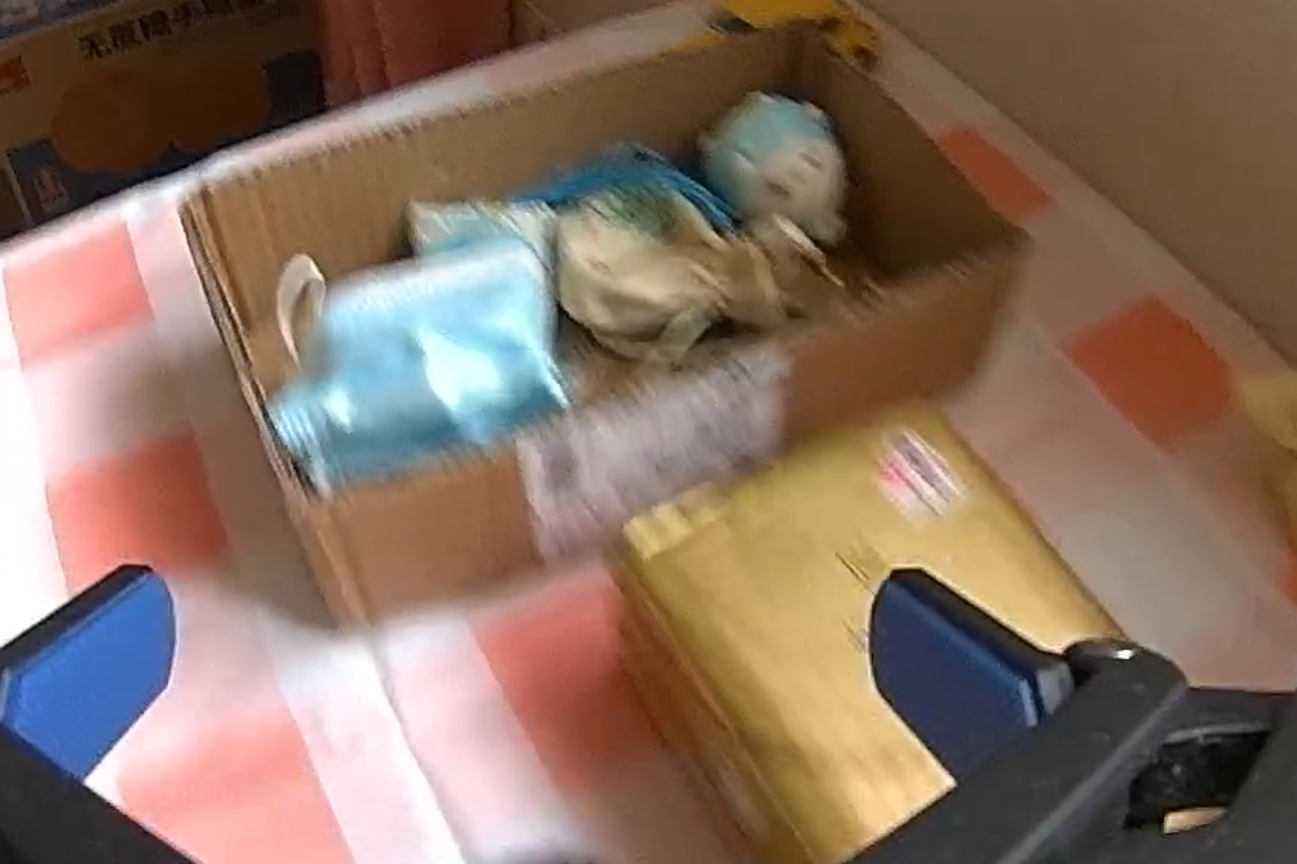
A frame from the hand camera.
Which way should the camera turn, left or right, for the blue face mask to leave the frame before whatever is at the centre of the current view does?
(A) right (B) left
A
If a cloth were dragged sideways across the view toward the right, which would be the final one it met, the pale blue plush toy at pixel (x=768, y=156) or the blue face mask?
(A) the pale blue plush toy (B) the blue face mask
A
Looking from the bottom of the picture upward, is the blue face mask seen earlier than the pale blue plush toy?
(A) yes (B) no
A
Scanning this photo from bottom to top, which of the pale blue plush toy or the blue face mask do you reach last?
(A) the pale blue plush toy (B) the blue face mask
A
